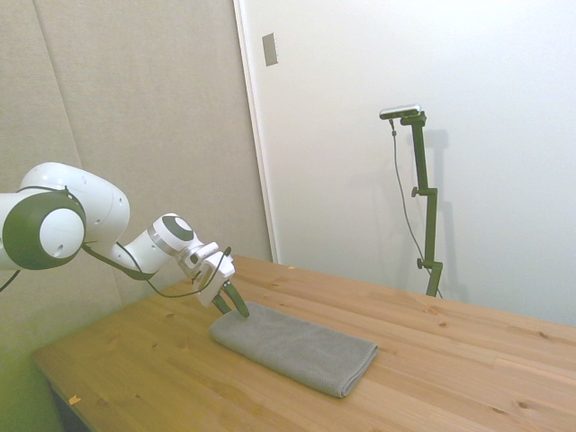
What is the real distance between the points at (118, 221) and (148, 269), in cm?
22.2
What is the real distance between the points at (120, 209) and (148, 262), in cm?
22.3
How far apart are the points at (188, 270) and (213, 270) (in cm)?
8.1
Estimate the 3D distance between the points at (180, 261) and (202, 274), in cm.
6.6
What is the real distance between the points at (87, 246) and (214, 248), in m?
0.294
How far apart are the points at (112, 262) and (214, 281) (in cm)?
24.1
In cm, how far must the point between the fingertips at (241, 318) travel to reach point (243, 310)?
4.3
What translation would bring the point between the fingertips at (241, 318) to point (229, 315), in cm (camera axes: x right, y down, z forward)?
-3.4, 0.0, 2.6
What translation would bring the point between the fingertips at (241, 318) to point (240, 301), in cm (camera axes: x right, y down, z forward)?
0.1, -5.0, -2.4
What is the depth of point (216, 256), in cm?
88.4
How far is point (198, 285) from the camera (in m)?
0.975
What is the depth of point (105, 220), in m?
0.643
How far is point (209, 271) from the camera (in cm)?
90.8
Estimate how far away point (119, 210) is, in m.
0.664
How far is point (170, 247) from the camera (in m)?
0.855
